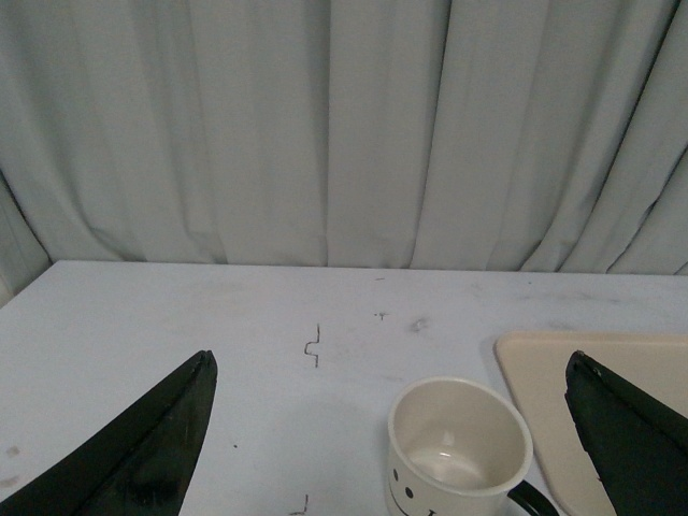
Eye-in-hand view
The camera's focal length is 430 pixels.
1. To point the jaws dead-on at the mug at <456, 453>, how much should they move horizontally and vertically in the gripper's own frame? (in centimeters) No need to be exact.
9 centimeters right and 25 centimeters down
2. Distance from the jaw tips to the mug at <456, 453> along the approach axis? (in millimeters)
approximately 158 millimeters
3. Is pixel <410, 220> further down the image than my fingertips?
no
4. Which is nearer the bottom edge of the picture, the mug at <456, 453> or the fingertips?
the mug at <456, 453>
